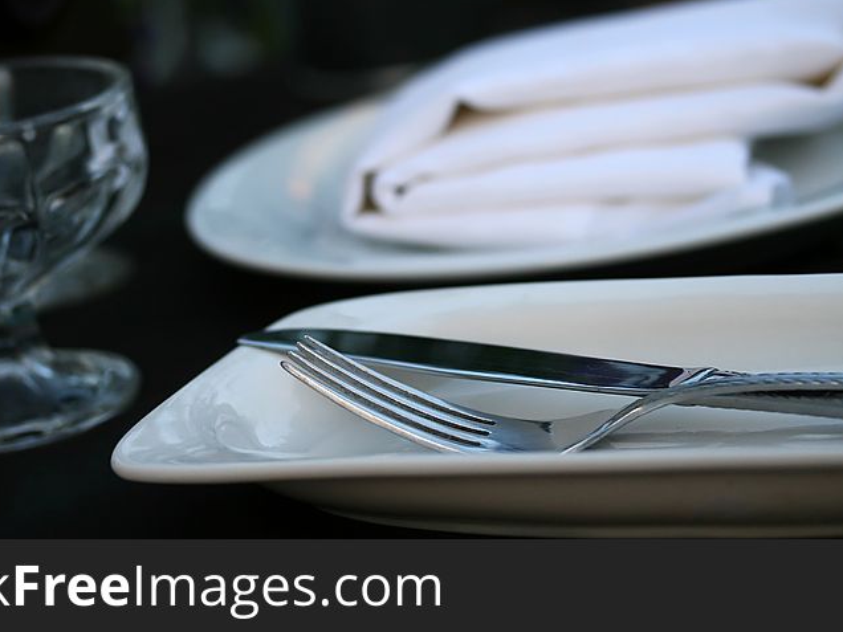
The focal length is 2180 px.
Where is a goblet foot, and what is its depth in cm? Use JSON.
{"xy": [5, 402], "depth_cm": 56.6}
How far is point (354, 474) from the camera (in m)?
0.45
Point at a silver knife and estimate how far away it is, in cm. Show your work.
Position in the image: (484, 361)
Endpoints: (241, 337), (711, 372)
Apparent size = √((711 − 241)² + (372 − 337)²) = 471 px
Physical size ≈ 10.6 cm
Depth = focal length × physical size / apparent size = 2180 × 10.6 / 471 = 49.1 cm
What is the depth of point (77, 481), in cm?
52.0
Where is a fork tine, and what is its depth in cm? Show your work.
Position in the image: (387, 398)
Endpoints: (286, 355), (485, 435)
Apparent size = √((485 − 286)² + (435 − 355)²) = 214 px
Physical size ≈ 4.7 cm
Depth = focal length × physical size / apparent size = 2180 × 4.7 / 214 = 47.9 cm
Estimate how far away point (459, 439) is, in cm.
46.9
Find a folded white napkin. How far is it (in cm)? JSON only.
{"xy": [628, 115], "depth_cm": 63.5}
